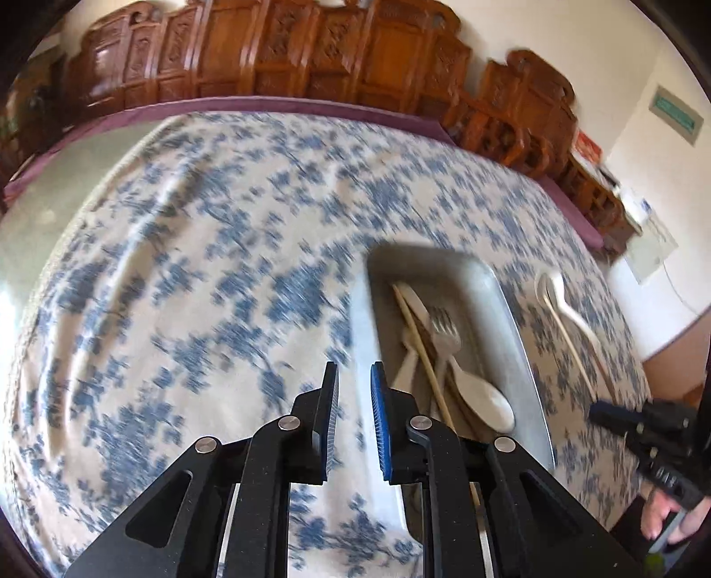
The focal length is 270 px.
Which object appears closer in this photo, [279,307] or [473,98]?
[279,307]

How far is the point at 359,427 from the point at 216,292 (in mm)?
156

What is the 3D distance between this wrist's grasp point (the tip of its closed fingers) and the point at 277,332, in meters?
0.094

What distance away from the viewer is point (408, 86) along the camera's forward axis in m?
0.897

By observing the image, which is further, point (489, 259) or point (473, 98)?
point (473, 98)

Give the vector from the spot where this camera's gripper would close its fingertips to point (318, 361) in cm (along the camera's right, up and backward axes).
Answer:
(-2.7, -0.9, -6.7)

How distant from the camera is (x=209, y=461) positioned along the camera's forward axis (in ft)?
0.197

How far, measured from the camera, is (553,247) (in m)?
0.416

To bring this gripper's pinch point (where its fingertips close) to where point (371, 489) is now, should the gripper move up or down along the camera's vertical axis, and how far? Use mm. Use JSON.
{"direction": "down", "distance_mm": 91}

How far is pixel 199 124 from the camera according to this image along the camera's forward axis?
14.86 inches

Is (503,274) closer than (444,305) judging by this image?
No

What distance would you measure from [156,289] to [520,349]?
1.003 feet

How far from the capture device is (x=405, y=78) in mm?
871

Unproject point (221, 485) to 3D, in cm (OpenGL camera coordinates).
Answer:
(-4.0, -5.4, -6.0)

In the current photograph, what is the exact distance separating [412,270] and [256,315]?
0.136 m

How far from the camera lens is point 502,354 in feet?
0.671

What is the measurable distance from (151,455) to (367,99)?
4.204 feet

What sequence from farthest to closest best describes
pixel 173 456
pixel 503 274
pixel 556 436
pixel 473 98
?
pixel 473 98, pixel 503 274, pixel 556 436, pixel 173 456

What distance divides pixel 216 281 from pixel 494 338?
246 mm

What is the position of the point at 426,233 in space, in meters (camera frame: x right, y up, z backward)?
(0.086, 0.084, -0.317)

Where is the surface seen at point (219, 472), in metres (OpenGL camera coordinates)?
(-0.040, -0.050, -0.062)

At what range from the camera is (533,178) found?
0.713 meters

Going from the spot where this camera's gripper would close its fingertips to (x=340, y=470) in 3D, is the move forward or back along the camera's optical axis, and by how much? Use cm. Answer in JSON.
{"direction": "forward", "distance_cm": 2.6}

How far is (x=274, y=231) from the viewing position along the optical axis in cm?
26.0

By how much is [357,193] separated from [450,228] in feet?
0.430

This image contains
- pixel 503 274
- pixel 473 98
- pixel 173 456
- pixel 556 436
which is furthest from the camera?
pixel 473 98

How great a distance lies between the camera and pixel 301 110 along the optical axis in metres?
0.779
